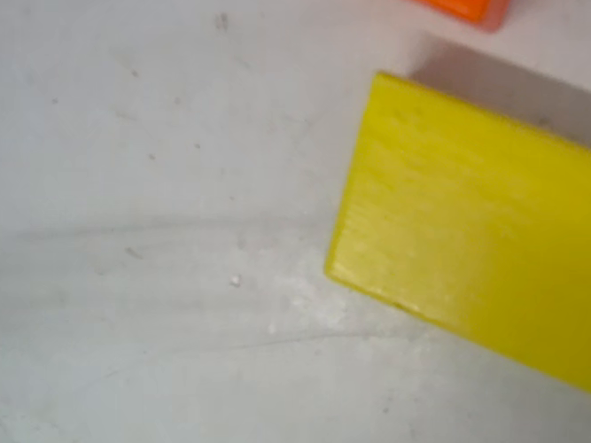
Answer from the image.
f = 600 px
The real-world distance between pixel column 483, row 249 and pixel column 84, row 345 is approximately 3.6 in.
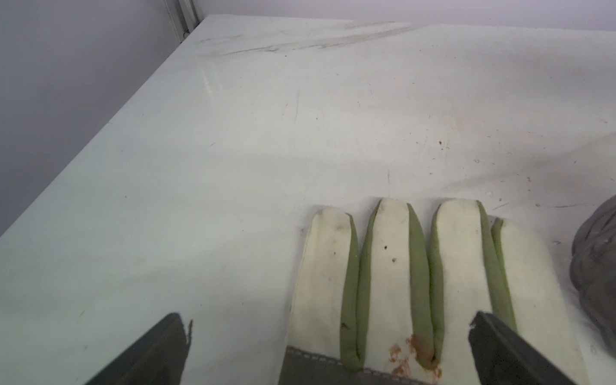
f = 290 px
The real-world distance between pixel column 351, row 229 and pixel column 203, row 194 is approximately 4.4 in.
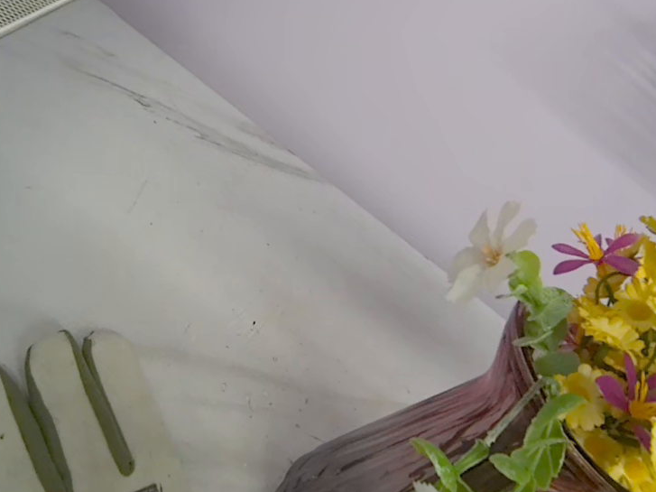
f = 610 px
The real-world distance between pixel column 89, row 426 and pixel column 217, row 476 is approximately 3.4 in.
